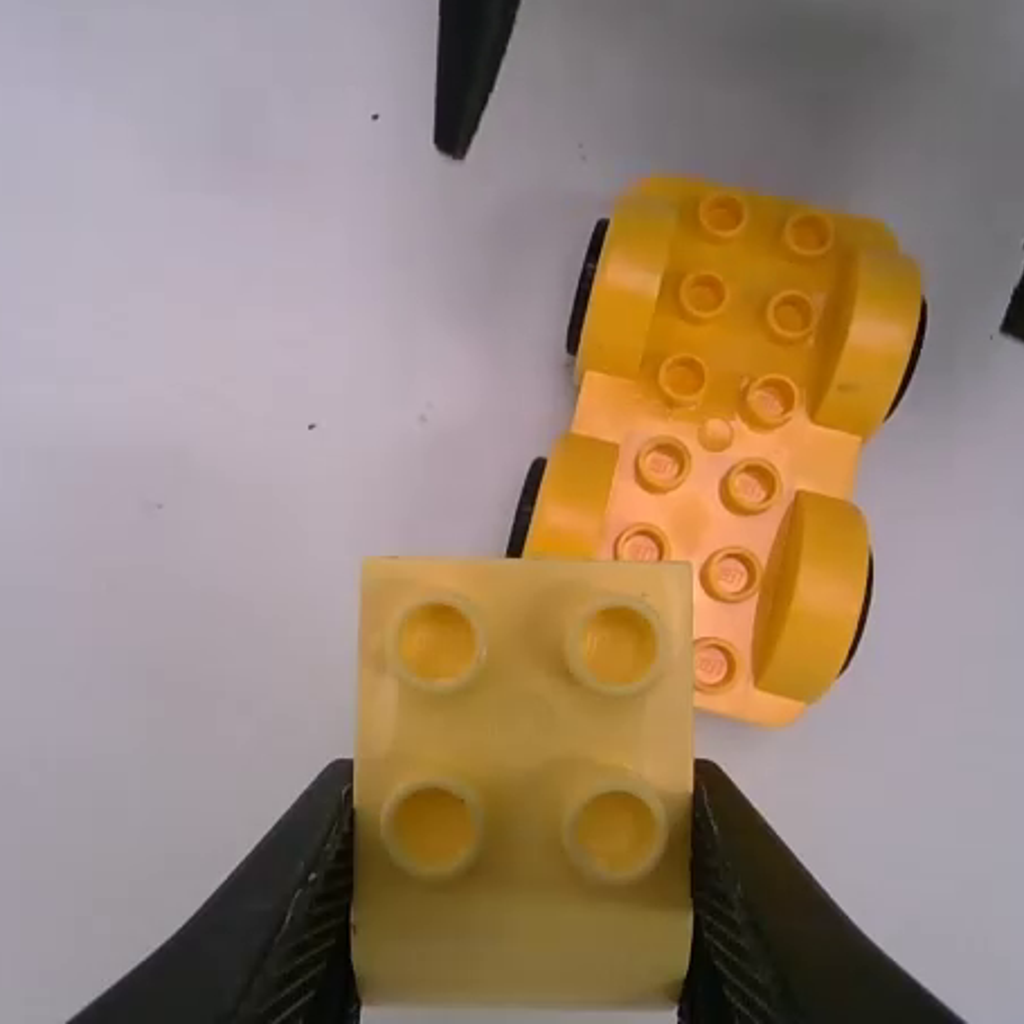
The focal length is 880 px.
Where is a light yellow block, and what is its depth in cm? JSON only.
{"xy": [525, 687], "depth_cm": 8.3}
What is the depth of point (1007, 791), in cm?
16.5
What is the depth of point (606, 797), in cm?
8.1
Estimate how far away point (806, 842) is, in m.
0.165
